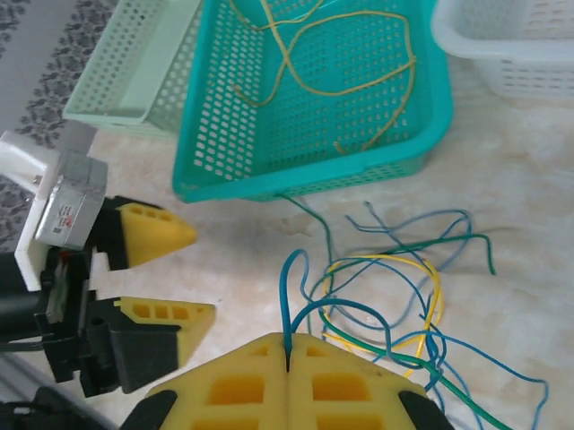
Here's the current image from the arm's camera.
The front-to-back separation from point 420,197 back to point 314,156 is 7.4 cm.
The front-to-back separation from point 381,288 back to point 286,38 is 17.3 cm.
The front-to-back separation from point 552,411 back to point 369,33 is 18.6 cm.
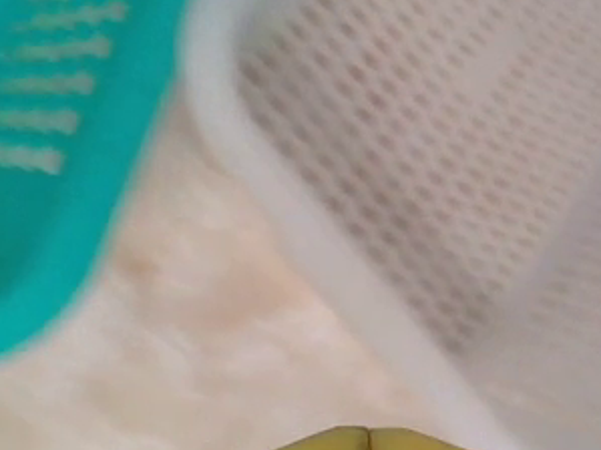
The front-to-back separation from point 372,282 back to point 157,145 is 8.0 cm.
The front-to-back separation from point 284,215 back to point 310,25 is 11.7 cm.
